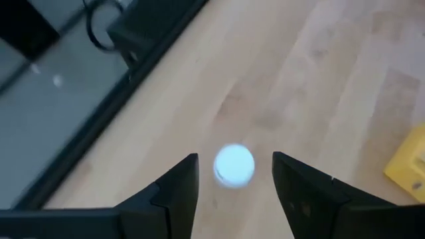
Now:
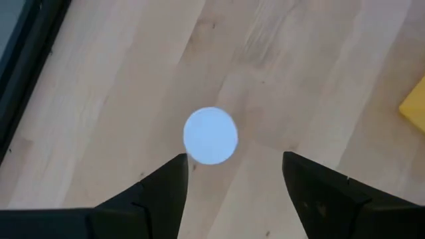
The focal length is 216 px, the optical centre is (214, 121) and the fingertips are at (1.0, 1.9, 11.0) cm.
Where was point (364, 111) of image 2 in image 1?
[355, 172]
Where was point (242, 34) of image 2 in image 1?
[259, 105]
